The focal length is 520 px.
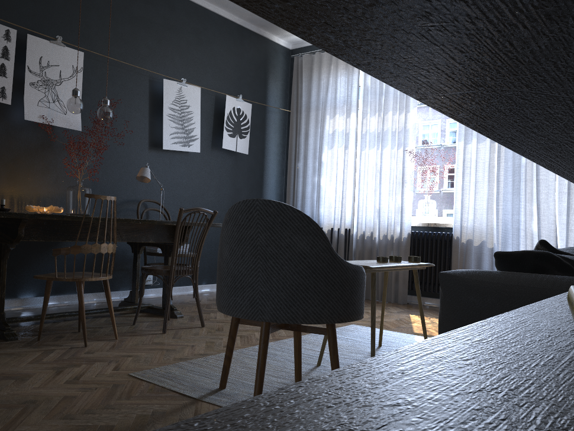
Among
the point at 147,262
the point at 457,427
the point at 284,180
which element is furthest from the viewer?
the point at 284,180

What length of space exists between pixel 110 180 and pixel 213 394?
2949 mm

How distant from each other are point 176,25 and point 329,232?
267 centimetres

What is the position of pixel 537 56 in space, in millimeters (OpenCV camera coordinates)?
(148, -94, 311)

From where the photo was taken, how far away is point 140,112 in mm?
4866

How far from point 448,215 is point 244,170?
2.29m

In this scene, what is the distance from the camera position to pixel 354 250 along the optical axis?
5.67 meters

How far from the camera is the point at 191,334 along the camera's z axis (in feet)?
11.0

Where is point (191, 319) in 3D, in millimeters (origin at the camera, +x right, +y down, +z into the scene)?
(-707, 773, 3877)

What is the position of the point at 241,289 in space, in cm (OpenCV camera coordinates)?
(-17, 28, 199)

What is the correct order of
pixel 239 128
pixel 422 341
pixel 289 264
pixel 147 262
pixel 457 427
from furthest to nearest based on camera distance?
pixel 239 128 → pixel 147 262 → pixel 289 264 → pixel 422 341 → pixel 457 427

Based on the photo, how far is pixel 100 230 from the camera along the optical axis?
3448 millimetres

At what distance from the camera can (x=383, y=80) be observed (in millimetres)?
376

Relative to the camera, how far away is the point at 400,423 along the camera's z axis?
9.7 inches

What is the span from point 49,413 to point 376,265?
60.8 inches

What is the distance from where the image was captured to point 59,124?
13.6 feet

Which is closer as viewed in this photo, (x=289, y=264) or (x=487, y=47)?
(x=487, y=47)

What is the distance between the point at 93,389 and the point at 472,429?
2216mm

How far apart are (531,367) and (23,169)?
4303mm

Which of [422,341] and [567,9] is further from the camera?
[422,341]

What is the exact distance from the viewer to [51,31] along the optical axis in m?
4.19

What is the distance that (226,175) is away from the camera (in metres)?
5.76

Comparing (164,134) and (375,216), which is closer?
(164,134)
